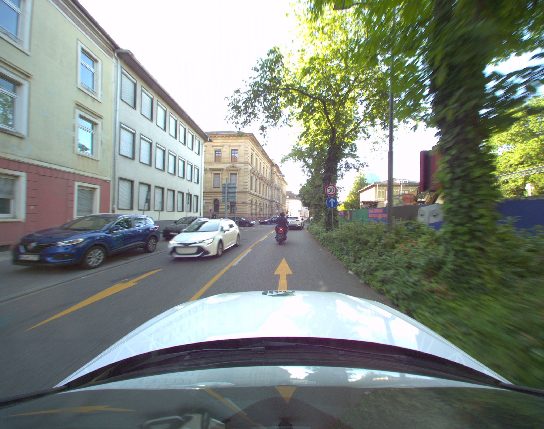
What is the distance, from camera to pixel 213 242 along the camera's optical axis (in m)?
7.53

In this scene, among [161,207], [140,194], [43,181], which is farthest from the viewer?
[161,207]

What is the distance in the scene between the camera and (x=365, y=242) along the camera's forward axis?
241 inches

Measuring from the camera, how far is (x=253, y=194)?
41219 millimetres

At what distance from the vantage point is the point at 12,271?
5466mm

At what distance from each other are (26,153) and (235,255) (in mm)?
9277

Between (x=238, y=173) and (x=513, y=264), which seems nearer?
(x=513, y=264)

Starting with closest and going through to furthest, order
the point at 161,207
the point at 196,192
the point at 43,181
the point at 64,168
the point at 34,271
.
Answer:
1. the point at 34,271
2. the point at 43,181
3. the point at 64,168
4. the point at 161,207
5. the point at 196,192

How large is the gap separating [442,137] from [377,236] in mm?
3546

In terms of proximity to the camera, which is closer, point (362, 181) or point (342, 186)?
point (342, 186)

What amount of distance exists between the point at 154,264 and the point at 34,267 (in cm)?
311

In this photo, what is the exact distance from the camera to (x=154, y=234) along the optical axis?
8984 millimetres

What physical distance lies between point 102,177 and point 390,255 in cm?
1461

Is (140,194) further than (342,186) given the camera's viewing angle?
Yes

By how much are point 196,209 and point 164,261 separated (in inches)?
741

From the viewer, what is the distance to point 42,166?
8.61m

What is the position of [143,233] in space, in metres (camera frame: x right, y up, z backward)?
(-5.32, -0.81, -8.16)

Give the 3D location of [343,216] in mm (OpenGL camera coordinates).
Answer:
(6904, -268, -20647)

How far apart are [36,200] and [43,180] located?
2.98 feet

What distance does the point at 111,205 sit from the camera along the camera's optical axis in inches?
485

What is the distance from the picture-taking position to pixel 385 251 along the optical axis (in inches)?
204

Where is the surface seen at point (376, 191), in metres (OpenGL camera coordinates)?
(27.19, 5.93, -55.12)

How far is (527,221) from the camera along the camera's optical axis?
626 cm
